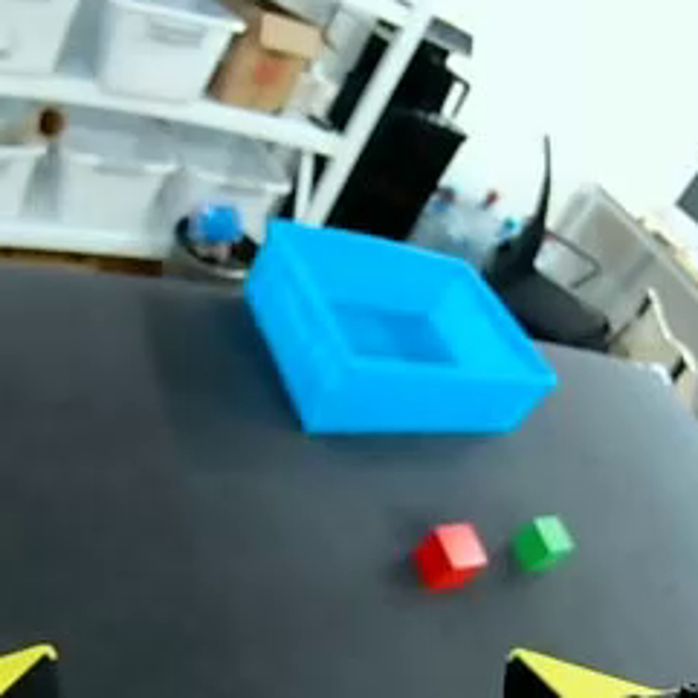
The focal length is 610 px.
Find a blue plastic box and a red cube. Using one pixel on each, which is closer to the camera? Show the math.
Blue plastic box: pixel (392, 340), depth ≈ 55.2 cm
Red cube: pixel (450, 551), depth ≈ 36.3 cm
Comparison: 36.3 < 55.2
Closer: red cube
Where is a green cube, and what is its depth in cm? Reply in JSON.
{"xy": [540, 543], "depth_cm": 41.3}
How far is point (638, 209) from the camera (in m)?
2.46
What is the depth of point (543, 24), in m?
1.83
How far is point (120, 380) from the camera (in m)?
0.39
